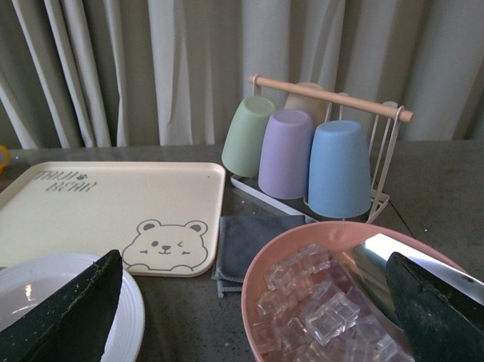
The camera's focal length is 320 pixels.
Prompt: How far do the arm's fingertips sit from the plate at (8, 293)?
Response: 361mm

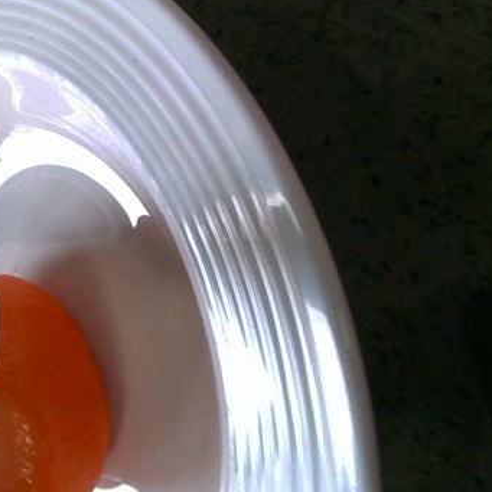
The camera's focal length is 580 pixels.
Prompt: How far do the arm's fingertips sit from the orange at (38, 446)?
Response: 56mm

